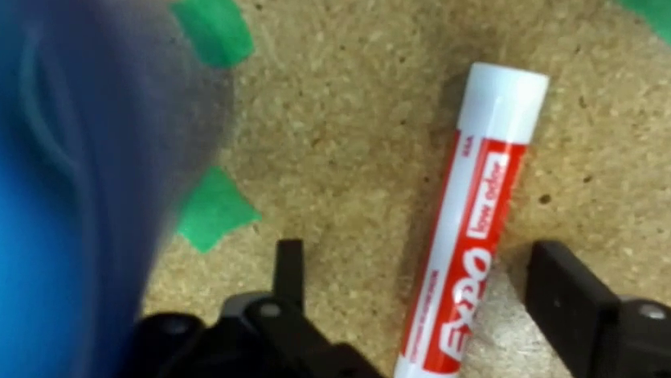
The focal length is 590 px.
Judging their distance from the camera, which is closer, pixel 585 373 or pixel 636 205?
pixel 585 373

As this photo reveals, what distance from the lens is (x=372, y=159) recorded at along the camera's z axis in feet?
0.530

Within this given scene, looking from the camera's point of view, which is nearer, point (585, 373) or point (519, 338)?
point (585, 373)

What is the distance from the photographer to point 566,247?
15.5 cm

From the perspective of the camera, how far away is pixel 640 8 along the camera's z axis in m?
0.151

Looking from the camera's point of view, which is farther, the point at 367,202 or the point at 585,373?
the point at 367,202

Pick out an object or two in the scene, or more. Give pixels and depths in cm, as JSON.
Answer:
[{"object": "marker", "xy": [470, 230], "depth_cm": 14.6}]

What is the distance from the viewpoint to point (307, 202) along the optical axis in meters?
0.165

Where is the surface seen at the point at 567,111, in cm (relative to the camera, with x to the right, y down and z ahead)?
(6.1, -2.0, 15.7)

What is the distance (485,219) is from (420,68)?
0.140 ft

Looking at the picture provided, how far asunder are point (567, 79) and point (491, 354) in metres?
0.080

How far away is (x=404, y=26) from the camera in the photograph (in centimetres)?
15.3

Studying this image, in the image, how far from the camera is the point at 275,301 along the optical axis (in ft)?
0.402

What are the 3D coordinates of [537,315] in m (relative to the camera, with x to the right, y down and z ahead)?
(0.053, 0.034, 0.158)

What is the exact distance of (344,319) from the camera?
173 millimetres

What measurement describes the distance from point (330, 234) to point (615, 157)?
0.259 ft

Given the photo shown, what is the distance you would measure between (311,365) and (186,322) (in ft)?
0.100

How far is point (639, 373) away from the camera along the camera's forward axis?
9.6 centimetres
